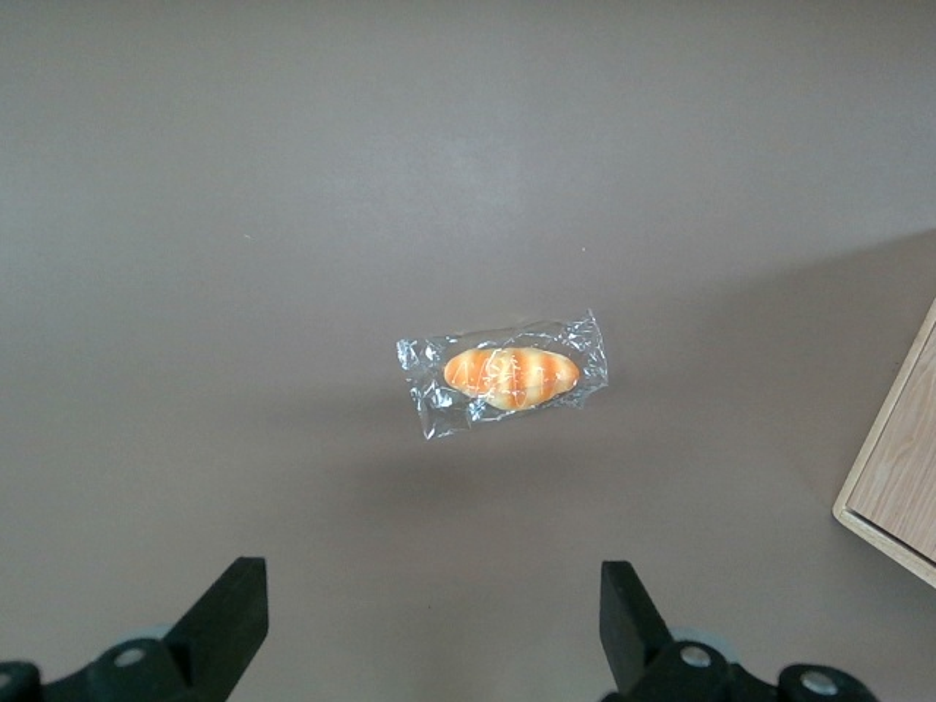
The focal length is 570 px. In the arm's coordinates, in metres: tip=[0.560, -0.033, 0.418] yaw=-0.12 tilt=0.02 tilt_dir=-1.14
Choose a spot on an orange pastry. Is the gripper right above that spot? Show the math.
Orange pastry: at (515, 379)
Where the gripper would land: (452, 336)
Offset right in the image: about 0.060 m
Offset up in the image: about -0.039 m
Image right, in the arm's axes = (cos(yaw), sin(yaw)) = (cos(-0.12), sin(-0.12)) = (0.993, -0.120)
Image up, in the arm's axes = (-sin(yaw), cos(yaw)) = (0.120, 0.993)
Move = offset right * image right + offset up * image up = 0.060 * (0.993, -0.120) + (-0.039) * (0.120, 0.993) = (0.055, -0.046) m
Target = tip + move = (0.560, -0.033) + (0.055, -0.046) = (0.615, -0.079) m
Distance to move = sqrt(0.055^2 + (-0.046)^2) = 0.072 m
Lined up (within 0.02 m)? 0.072 >= 0.02, so no
